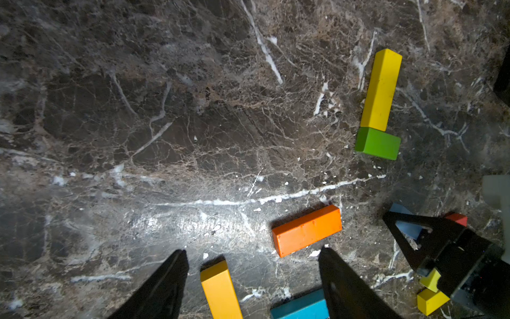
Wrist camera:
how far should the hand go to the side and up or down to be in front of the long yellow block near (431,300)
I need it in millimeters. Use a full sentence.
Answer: The end effector points straight at the long yellow block near (431,300) after shifting 310mm to the right and 260mm down.
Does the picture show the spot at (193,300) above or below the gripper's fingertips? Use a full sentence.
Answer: In the picture, the spot at (193,300) is below the gripper's fingertips.
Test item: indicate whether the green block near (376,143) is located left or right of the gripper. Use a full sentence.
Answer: With the gripper as reference, the green block near (376,143) sits to the right.
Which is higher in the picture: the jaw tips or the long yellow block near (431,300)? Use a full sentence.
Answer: In the picture, the jaw tips appear higher than the long yellow block near (431,300).
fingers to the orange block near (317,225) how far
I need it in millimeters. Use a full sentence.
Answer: Right now, the orange block near (317,225) is 149mm from the gripper tips.
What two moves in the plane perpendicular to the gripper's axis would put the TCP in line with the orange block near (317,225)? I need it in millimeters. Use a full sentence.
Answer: Aligning the claw with the orange block near (317,225) in the gripper's own frame takes 81mm to the right and 81mm down.
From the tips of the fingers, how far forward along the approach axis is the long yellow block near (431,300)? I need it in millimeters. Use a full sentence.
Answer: To be level with the long yellow block near (431,300), the gripper must still advance 106mm.
